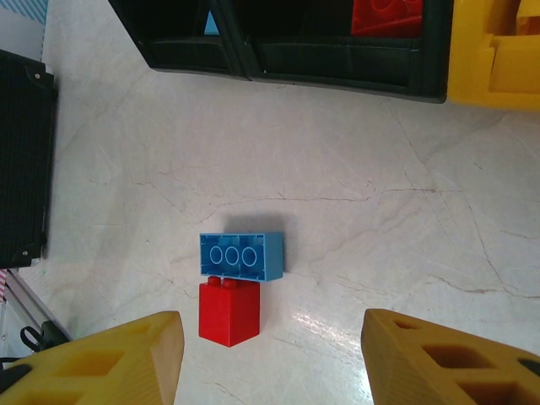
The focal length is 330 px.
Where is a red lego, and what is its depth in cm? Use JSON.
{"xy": [229, 304], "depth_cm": 22.1}
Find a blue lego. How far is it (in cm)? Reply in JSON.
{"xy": [240, 256], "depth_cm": 22.9}
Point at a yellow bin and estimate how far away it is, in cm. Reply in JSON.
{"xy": [494, 72], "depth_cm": 12.5}
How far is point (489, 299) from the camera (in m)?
0.158
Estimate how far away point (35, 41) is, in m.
0.541
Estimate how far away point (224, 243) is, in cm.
24.6
